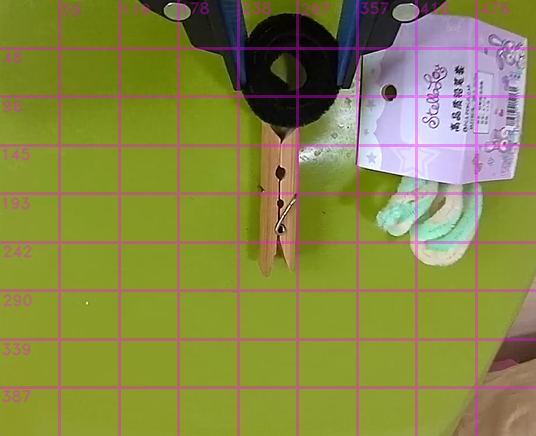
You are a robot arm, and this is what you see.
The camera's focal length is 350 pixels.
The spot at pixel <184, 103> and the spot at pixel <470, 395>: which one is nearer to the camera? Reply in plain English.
It's the spot at pixel <184, 103>.
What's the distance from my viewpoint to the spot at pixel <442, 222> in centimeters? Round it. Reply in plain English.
It's roughly 13cm from the lens.
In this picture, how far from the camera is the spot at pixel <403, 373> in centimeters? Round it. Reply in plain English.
It's roughly 20cm from the lens.
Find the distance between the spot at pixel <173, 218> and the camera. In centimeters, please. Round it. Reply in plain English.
The spot at pixel <173, 218> sits about 14cm away.
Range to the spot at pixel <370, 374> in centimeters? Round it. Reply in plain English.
Looks like 19cm.
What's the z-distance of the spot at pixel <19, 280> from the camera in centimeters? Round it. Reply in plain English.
Estimated at 14cm.
